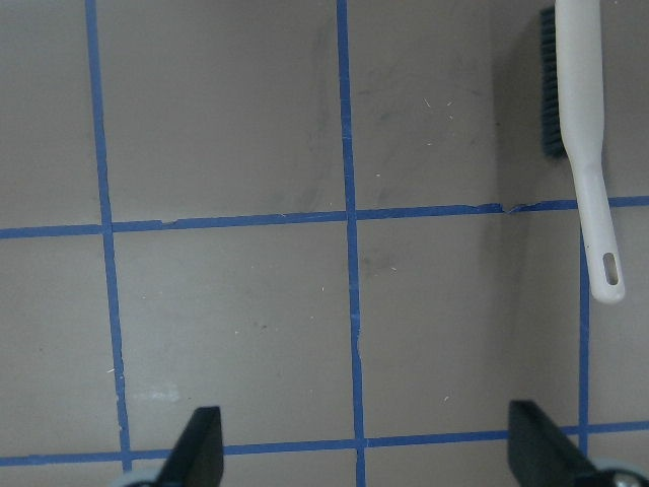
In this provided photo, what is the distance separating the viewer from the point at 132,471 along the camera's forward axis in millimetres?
492

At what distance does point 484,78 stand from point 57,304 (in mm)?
486

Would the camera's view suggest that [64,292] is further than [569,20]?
Yes

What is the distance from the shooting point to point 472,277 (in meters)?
0.483

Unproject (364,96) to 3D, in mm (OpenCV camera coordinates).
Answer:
(34, -142, 464)

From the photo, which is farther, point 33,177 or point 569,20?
point 33,177

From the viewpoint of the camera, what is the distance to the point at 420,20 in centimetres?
45.9

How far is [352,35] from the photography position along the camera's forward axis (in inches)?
18.06

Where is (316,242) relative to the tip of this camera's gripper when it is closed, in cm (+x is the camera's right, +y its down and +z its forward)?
(-2.5, -5.7, 31.6)

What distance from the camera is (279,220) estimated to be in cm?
47.3

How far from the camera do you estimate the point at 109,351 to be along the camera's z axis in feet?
1.575

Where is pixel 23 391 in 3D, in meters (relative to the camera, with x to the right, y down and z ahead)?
(-0.317, 0.156, 0.481)

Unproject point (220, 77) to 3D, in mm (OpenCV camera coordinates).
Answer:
(-108, -160, 459)

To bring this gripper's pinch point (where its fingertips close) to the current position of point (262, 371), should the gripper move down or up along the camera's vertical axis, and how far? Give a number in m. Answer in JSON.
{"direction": "down", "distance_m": 0.076}

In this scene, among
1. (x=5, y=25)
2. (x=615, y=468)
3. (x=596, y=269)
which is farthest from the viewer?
(x=615, y=468)

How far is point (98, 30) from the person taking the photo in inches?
17.80

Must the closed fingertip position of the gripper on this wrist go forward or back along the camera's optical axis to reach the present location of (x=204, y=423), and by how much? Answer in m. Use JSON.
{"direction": "back", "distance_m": 0.028}

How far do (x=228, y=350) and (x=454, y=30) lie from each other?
0.393 meters

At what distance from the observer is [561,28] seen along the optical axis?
416 mm

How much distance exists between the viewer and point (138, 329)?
47.9 cm

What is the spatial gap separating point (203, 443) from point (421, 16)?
44.9 centimetres

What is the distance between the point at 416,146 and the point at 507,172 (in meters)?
0.097

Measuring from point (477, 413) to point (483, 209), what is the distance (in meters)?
0.215

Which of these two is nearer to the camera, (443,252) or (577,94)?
(577,94)

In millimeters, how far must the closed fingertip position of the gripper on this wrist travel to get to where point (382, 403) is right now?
353

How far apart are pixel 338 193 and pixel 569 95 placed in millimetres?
228

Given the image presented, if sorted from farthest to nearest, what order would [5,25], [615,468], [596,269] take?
[615,468]
[5,25]
[596,269]
